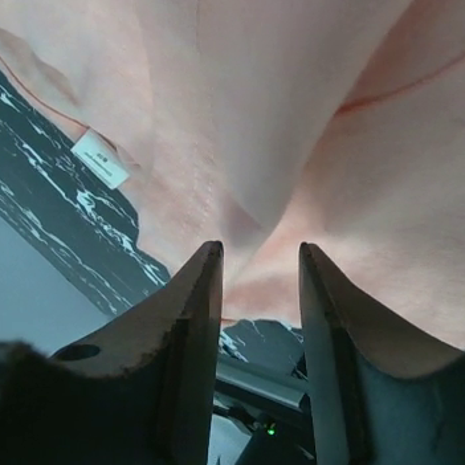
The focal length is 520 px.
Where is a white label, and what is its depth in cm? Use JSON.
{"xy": [97, 155], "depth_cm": 22.2}
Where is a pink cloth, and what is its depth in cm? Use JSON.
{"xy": [412, 69], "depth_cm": 10.2}
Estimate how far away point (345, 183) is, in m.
0.14
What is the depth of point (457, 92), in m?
0.10
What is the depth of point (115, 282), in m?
0.41
